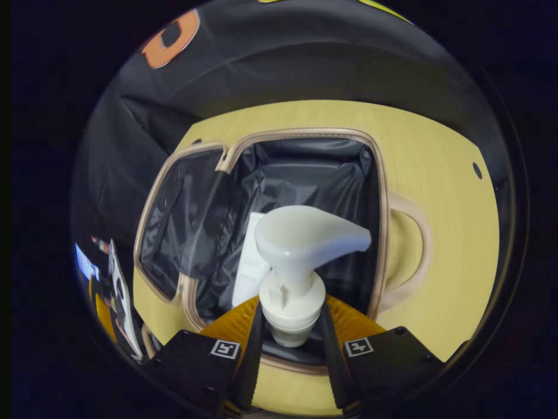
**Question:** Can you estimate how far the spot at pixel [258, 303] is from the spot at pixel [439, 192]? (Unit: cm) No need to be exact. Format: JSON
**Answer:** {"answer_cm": 34}

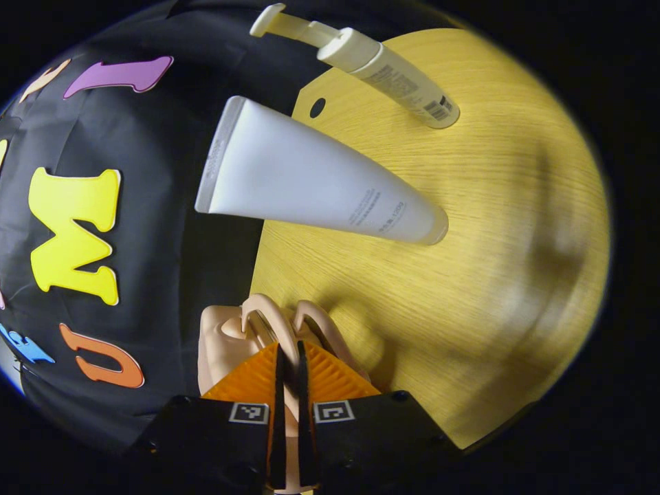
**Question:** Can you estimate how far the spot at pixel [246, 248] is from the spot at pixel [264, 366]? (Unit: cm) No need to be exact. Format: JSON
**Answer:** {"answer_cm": 38}

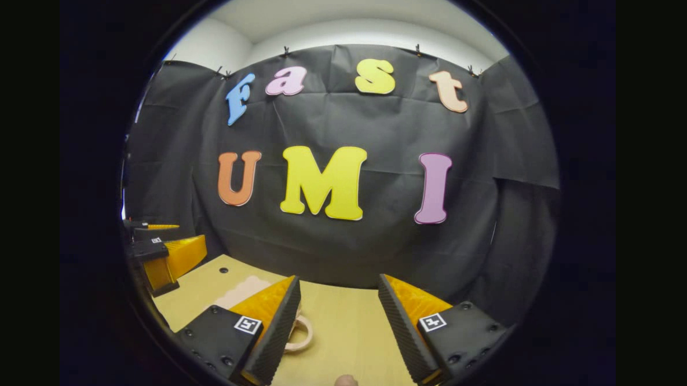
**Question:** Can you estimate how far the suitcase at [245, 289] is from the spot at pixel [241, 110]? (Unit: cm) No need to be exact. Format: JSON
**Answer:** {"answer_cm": 98}

